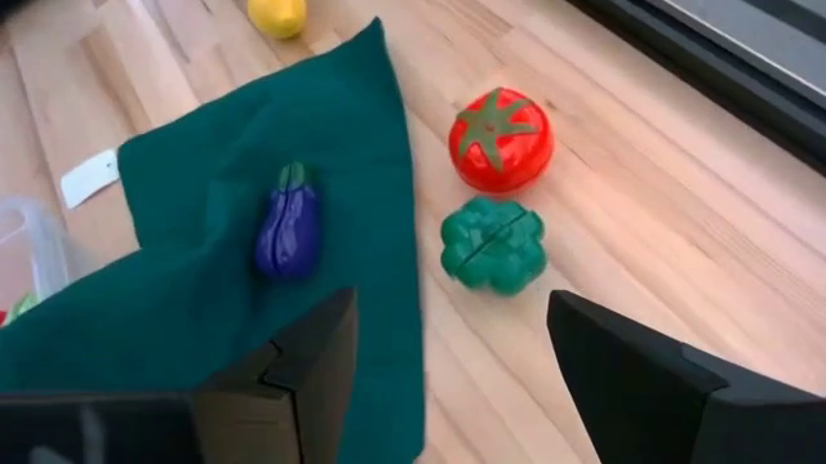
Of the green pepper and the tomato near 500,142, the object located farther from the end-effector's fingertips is the tomato.
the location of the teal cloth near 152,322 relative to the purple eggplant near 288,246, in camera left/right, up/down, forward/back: 2.1 inches left, 1.4 inches down and 1.5 inches back
